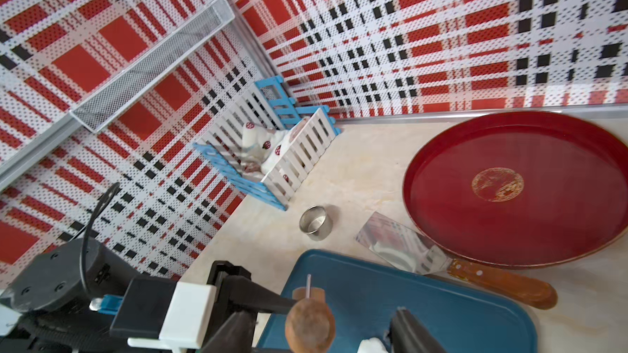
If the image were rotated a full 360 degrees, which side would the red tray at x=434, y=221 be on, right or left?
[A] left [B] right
B

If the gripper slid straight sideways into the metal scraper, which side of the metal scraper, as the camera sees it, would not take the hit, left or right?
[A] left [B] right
B

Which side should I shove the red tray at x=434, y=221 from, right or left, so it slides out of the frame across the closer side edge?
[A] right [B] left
B

